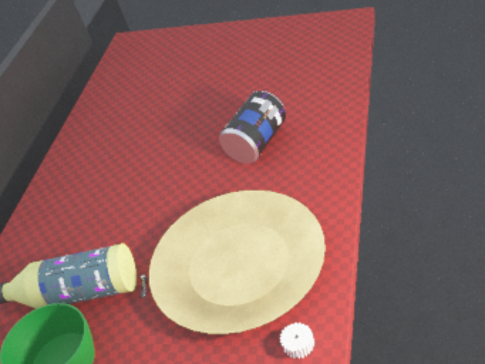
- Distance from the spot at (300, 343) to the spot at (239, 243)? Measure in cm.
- About 20.9 cm
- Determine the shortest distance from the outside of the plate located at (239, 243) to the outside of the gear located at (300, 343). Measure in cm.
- About 1.7 cm
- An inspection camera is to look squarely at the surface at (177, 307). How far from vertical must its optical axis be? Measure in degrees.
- About 19°
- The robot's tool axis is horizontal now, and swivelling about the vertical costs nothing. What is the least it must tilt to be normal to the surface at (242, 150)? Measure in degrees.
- About 0°
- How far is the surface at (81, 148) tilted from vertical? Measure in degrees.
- About 90°
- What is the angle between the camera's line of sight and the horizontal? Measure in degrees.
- About 42°
